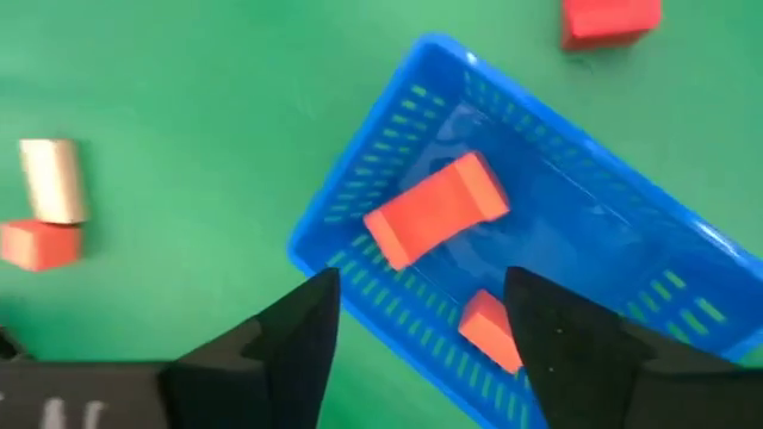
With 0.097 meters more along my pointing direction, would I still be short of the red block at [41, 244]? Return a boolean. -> True
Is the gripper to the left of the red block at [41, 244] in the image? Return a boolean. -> False
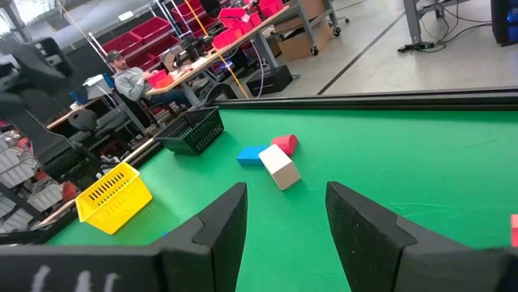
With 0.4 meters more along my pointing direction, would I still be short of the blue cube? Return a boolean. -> False
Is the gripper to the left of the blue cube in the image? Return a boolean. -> False
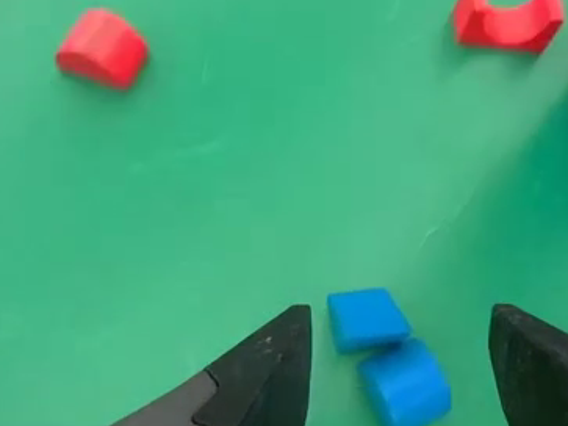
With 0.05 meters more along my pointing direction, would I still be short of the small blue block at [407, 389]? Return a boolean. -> True
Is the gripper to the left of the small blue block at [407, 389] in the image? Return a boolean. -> True
